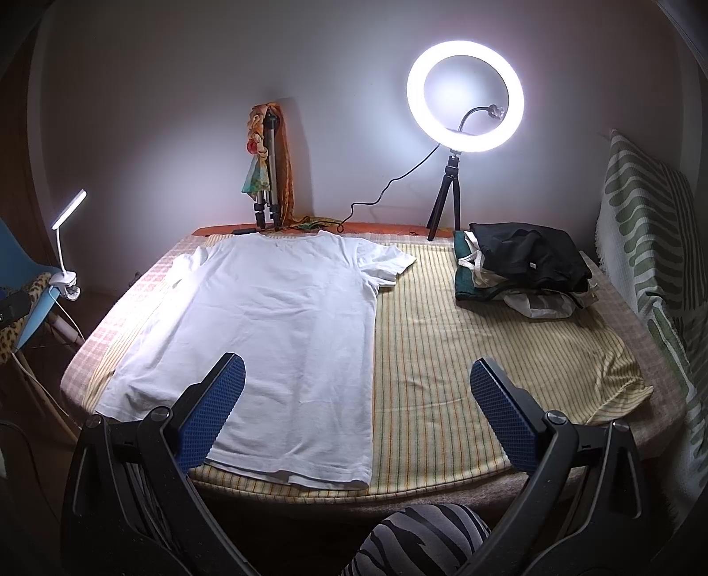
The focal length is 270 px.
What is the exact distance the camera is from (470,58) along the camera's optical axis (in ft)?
1.507

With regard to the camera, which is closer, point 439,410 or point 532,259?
point 439,410

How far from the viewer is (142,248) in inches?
31.85

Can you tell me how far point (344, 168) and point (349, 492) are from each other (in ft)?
2.283

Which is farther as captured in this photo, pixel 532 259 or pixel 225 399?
pixel 532 259

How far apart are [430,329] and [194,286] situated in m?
0.411

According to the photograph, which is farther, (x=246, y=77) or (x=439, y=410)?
(x=246, y=77)

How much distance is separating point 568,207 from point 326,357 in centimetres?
82.5

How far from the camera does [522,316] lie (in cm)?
41.3

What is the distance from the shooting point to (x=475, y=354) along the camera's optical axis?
359 millimetres

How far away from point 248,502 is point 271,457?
0.193ft

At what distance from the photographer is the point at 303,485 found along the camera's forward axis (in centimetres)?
20.4

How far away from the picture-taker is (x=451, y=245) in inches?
25.00

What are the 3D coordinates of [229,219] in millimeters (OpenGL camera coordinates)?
(-379, 183, -751)

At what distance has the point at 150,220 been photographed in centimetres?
75.1

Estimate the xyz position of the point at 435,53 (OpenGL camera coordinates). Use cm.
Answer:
(18.2, 51.5, -44.6)

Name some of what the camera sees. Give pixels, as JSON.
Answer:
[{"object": "striped table", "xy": [487, 355]}, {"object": "ring light", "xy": [465, 96]}]

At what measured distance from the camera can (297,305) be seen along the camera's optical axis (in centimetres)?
44.5
